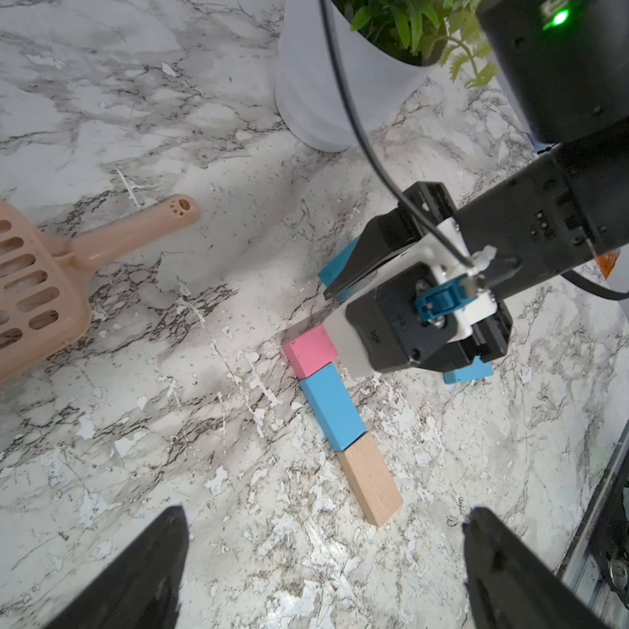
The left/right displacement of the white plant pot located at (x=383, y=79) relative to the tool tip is 45 millimeters to the right.
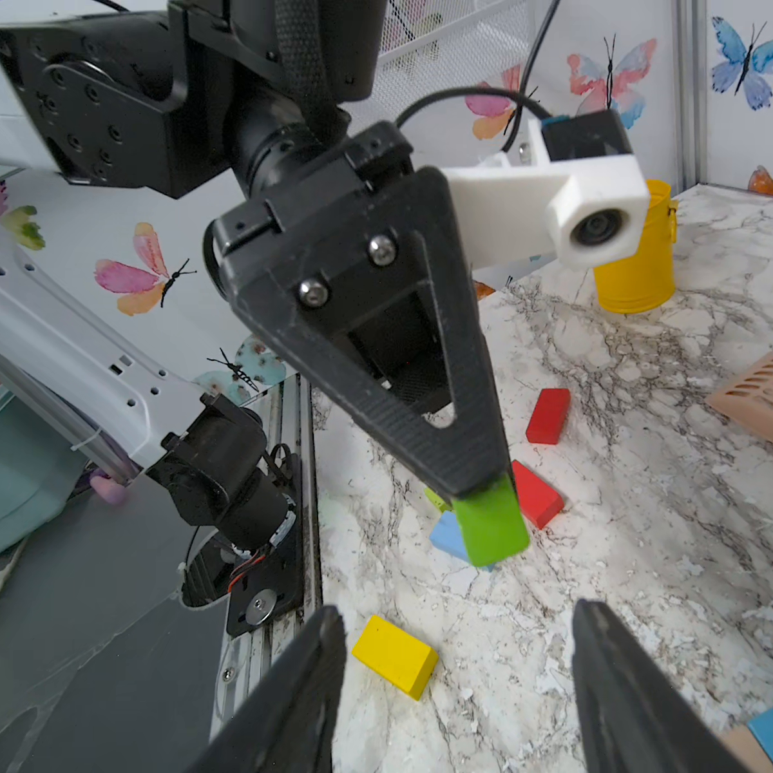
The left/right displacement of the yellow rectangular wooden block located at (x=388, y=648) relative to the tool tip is 46 millimeters to the left.
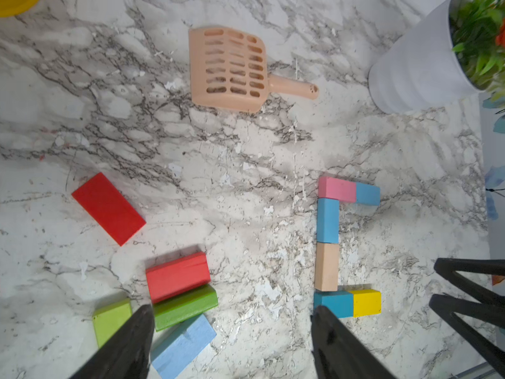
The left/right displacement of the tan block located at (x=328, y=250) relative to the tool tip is 134 millimeters to the right.
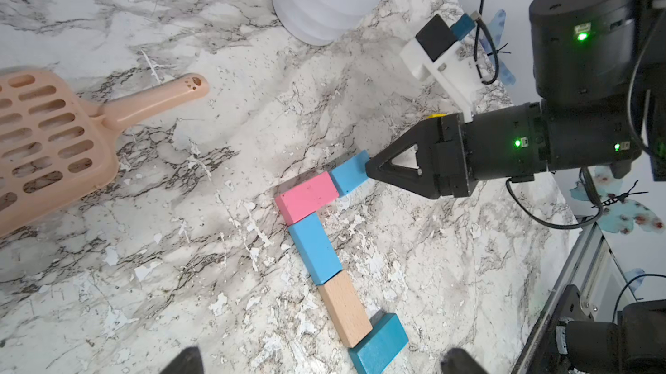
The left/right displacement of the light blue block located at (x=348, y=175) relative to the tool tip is 30 millimeters to the right.
